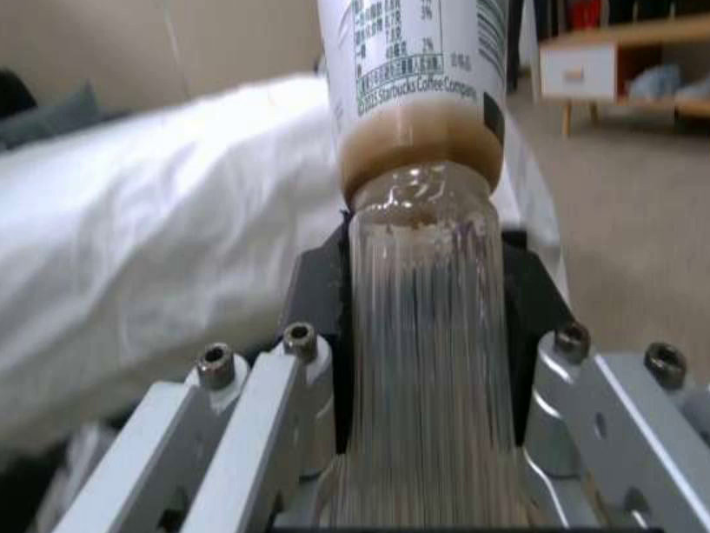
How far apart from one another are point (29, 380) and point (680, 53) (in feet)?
7.381

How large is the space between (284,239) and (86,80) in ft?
13.154

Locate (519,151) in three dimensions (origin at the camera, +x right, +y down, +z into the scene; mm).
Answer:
(281, -147, 706)

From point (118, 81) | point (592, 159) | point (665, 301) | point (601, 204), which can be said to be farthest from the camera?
point (118, 81)

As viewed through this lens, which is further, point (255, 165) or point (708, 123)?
point (708, 123)

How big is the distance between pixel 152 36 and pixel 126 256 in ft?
12.899

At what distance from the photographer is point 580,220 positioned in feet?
4.722

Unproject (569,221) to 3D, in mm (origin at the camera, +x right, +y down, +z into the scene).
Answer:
(761, -120, 1462)

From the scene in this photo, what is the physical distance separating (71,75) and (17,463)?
3.972 metres

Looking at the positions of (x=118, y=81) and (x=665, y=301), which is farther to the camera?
(x=118, y=81)

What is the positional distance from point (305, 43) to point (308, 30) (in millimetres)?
93

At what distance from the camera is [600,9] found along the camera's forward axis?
3.451 meters

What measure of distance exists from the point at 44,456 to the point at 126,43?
394.7 cm

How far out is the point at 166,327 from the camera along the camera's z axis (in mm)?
541

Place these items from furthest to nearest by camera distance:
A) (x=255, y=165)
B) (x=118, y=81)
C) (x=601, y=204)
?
(x=118, y=81)
(x=601, y=204)
(x=255, y=165)

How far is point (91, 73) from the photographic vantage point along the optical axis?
3706 mm

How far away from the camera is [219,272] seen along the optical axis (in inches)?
21.68

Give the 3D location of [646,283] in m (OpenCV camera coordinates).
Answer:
(0.776, 0.033, 1.088)

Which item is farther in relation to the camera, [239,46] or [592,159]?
[239,46]

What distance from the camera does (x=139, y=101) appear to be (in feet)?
12.596

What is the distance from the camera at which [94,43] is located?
12.088 ft

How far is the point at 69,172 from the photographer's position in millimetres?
613

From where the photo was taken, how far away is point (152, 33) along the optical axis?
3.800m
